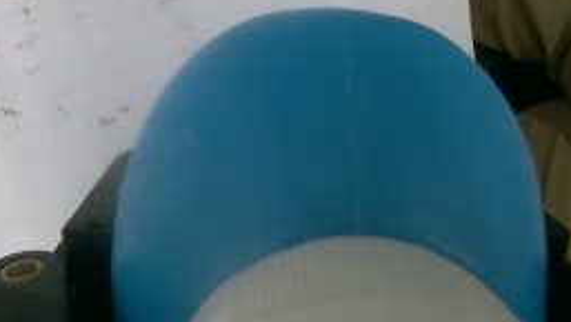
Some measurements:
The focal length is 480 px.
nearer of the spot at pixel (481, 32) and the spot at pixel (47, 180):
spot at pixel (47, 180)
greater camera distance (the spot at pixel (474, 9), the spot at pixel (285, 225)):
spot at pixel (474, 9)
distance from camera to the spot at pixel (112, 149) (centimeters):
21.6
the spot at pixel (14, 283) camera range (centimeters):
7.6
depth of the spot at pixel (534, 56) (centimeters):
38.3
est. distance the spot at pixel (534, 56) to the spot at pixel (14, 283) (centimeters):
39.9
